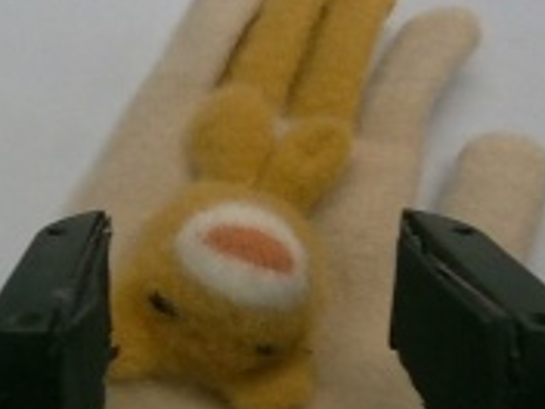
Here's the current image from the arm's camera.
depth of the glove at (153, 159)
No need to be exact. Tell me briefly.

Roughly 0.16 m from the viewpoint.

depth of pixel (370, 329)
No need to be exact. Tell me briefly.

Roughly 0.14 m from the viewpoint.

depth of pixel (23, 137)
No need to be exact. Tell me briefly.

Roughly 0.17 m from the viewpoint.

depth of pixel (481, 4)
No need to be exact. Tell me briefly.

Roughly 0.23 m from the viewpoint.

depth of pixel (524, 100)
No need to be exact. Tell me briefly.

Roughly 0.21 m from the viewpoint.

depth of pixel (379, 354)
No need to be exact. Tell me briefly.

Roughly 0.14 m from the viewpoint.

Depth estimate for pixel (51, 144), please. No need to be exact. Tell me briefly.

The depth is 0.17 m.

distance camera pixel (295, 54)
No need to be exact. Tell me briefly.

About 0.18 m.

